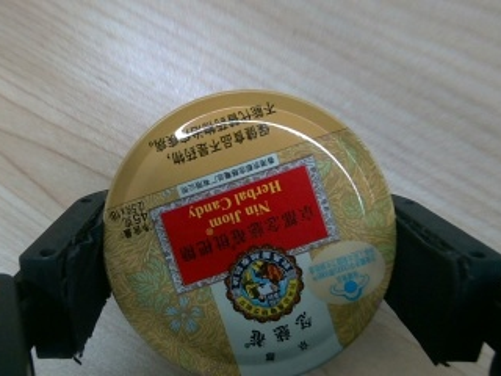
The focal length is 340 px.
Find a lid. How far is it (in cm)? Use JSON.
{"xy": [251, 223], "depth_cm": 7.2}
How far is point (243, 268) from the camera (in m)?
0.07
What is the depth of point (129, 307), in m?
0.07
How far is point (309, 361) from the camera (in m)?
0.07
